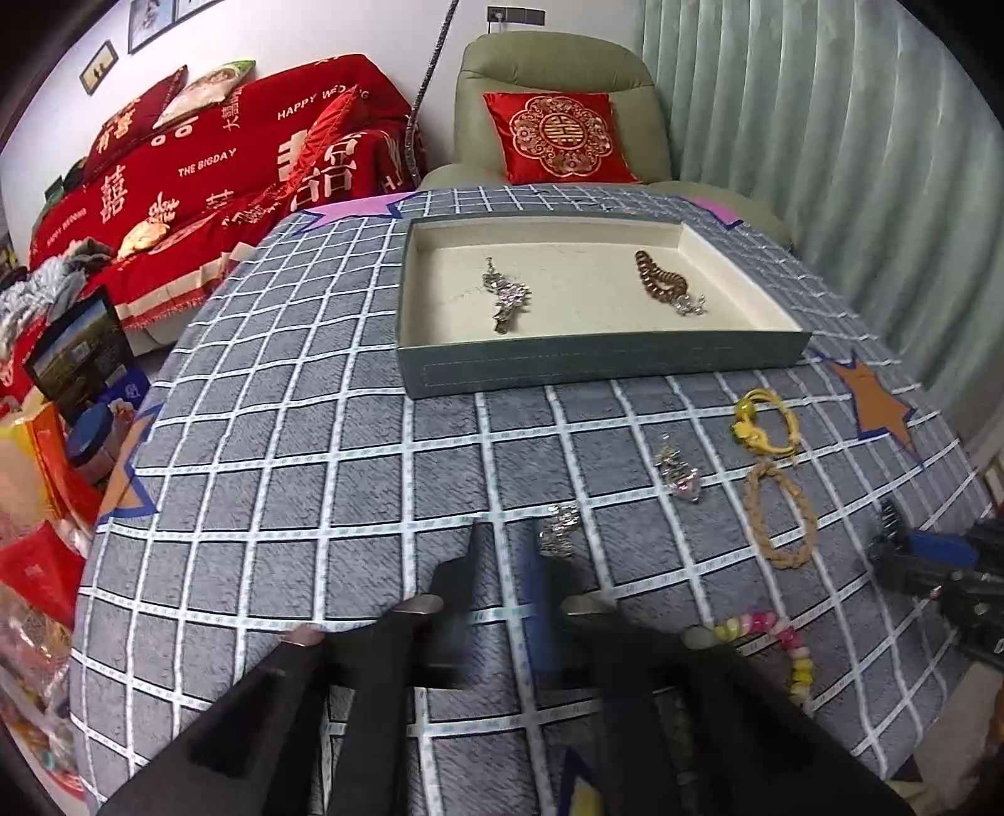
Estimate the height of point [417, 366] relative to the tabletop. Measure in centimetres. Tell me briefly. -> Measured up from the tabletop, point [417, 366] is at 2.3 cm.
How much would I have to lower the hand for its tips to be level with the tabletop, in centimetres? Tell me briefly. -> The tool tip's height over the tabletop is 2.8 cm.
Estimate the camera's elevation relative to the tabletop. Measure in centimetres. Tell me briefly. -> The lens's height over the tabletop is 15.0 cm.
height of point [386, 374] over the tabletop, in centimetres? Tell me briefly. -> Measured up from the tabletop, point [386, 374] is at 0.0 cm.
